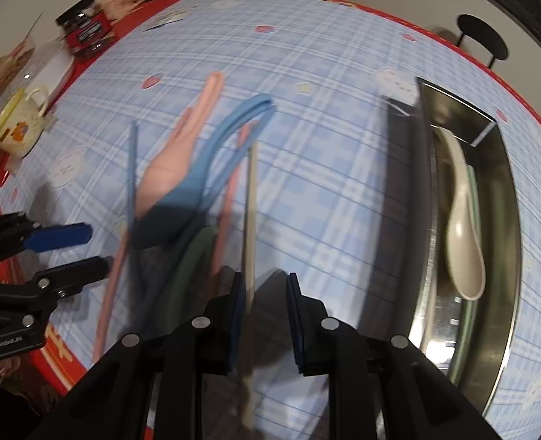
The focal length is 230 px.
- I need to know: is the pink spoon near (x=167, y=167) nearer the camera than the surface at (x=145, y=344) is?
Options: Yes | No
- No
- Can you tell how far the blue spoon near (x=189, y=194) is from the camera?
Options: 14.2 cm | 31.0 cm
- 14.2 cm
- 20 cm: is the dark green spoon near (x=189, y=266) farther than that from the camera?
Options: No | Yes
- No
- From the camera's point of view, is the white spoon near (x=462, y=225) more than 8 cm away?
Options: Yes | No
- Yes
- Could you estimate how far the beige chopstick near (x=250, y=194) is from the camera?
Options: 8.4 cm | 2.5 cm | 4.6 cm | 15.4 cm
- 15.4 cm
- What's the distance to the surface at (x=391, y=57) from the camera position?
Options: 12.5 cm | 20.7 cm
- 20.7 cm
